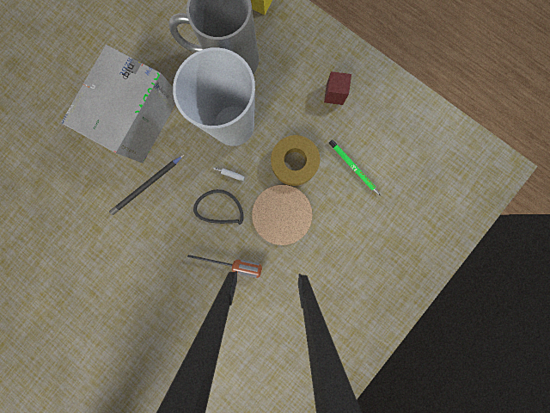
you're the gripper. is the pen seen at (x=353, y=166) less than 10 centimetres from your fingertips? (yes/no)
No.
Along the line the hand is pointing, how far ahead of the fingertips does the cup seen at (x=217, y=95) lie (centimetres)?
23.8 centimetres.
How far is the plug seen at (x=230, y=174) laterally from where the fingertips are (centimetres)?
Left: 6.1 centimetres.
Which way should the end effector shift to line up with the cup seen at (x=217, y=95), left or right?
Left.
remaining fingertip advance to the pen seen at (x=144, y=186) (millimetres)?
216 millimetres.
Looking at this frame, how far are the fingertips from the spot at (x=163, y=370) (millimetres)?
325 millimetres.
